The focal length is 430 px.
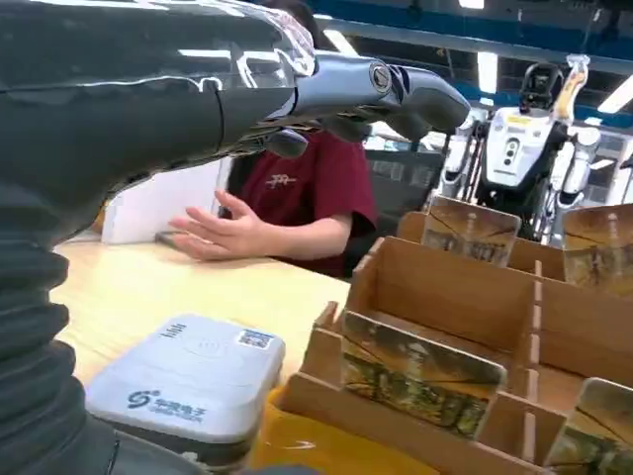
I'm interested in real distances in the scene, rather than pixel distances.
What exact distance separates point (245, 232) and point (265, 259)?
0.08 m

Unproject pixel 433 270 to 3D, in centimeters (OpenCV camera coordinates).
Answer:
(7.2, 2.0, 25.3)

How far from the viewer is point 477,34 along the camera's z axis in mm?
3252

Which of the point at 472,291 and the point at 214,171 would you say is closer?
the point at 472,291

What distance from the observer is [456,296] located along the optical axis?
0.25 m

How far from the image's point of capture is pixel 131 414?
0.19 meters

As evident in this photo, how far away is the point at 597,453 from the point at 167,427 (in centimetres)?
17.0

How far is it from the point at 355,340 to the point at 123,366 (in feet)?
0.46

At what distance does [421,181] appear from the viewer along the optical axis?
0.96 meters

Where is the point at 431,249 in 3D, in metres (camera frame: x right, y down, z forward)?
(0.070, 0.008, 0.252)

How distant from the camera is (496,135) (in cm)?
180.4

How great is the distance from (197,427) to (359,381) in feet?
0.27

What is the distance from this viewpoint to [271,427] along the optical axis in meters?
0.17

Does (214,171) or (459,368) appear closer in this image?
(459,368)

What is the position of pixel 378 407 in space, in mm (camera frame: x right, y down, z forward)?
(23, 62, 152)

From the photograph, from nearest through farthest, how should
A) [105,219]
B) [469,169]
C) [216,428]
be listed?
[216,428] → [105,219] → [469,169]

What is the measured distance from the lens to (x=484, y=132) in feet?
6.23

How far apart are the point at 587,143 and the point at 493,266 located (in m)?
1.79

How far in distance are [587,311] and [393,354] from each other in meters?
0.15

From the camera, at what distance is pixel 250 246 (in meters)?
0.61

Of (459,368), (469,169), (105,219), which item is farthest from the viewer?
(469,169)

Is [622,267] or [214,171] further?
[214,171]

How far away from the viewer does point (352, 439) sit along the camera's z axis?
0.16m
